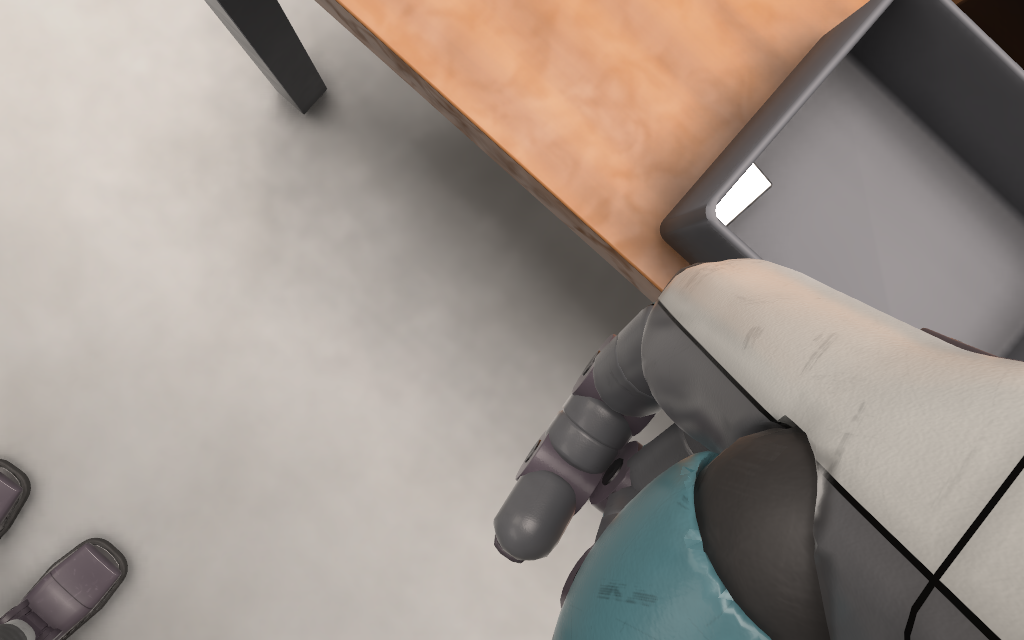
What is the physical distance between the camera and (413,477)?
1273 mm

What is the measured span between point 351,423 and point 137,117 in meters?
0.618

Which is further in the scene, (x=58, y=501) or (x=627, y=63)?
(x=58, y=501)

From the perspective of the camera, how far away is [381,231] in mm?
1265

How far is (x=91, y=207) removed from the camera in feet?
4.031

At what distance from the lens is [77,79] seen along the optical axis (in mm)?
1225

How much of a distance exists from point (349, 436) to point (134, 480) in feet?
1.177

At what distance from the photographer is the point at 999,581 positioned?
0.066 metres

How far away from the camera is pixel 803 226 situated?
492 millimetres

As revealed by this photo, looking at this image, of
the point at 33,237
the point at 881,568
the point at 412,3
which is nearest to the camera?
the point at 881,568

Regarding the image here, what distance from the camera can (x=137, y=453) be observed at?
1.238 meters

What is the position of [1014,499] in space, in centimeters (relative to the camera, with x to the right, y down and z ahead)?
(4.7, 1.7, 6.9)

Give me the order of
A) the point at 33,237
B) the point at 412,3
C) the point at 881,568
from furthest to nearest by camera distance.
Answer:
the point at 33,237, the point at 412,3, the point at 881,568

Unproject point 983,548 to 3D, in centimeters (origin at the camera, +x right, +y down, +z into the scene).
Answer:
(4.3, 2.1, 6.9)

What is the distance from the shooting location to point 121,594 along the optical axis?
1238 mm

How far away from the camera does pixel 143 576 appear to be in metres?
1.241

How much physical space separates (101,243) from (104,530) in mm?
475

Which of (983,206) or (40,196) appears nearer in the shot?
(983,206)

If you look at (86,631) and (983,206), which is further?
(86,631)

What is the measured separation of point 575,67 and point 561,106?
2.7cm

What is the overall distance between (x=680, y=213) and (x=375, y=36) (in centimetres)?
22.3

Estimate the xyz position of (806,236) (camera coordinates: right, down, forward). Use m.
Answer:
(0.194, -0.055, 0.492)

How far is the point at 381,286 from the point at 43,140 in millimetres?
597
